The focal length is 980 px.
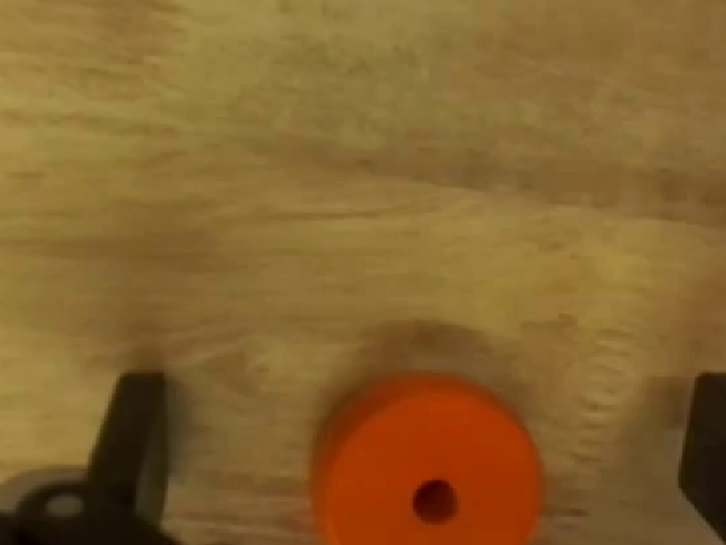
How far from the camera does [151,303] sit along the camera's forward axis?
150 millimetres

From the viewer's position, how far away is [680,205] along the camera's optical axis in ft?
0.55

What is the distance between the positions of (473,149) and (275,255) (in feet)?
0.12

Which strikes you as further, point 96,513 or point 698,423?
point 698,423

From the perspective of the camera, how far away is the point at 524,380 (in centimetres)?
16.7

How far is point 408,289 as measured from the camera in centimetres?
15.9

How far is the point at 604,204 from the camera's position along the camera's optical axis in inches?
6.45

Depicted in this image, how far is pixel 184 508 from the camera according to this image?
15.8 cm

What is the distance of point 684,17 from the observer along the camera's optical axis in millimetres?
161

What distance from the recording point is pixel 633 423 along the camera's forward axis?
0.17 meters

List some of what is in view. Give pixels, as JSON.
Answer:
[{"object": "orange ring", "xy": [437, 437]}]

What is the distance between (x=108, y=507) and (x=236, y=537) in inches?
2.14

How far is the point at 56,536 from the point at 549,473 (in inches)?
3.69

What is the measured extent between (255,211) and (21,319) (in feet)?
0.13

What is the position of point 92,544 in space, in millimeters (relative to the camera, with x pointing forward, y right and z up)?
(103, -29, -30)

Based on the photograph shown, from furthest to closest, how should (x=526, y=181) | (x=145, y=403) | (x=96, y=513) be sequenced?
(x=526, y=181), (x=145, y=403), (x=96, y=513)

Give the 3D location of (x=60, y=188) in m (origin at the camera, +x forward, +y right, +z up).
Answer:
(0.144, -0.046, 0.013)
